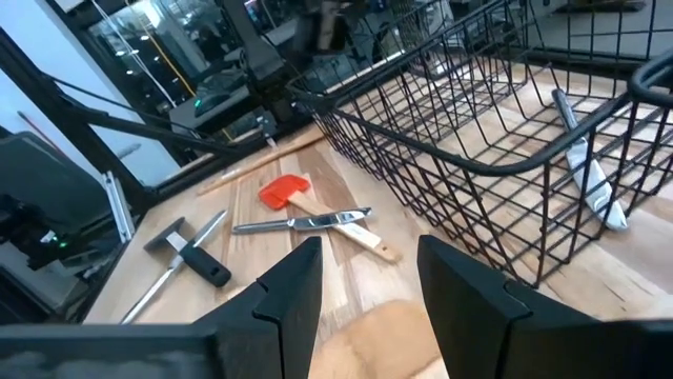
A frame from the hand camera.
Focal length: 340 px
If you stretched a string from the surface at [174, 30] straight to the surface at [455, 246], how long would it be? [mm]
3940 mm

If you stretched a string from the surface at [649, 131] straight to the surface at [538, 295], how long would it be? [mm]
332 mm

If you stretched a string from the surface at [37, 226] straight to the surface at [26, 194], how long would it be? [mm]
2192 mm

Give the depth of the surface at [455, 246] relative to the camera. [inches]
11.5 in

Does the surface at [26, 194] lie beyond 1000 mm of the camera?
yes

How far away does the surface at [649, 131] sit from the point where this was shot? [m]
0.296 m

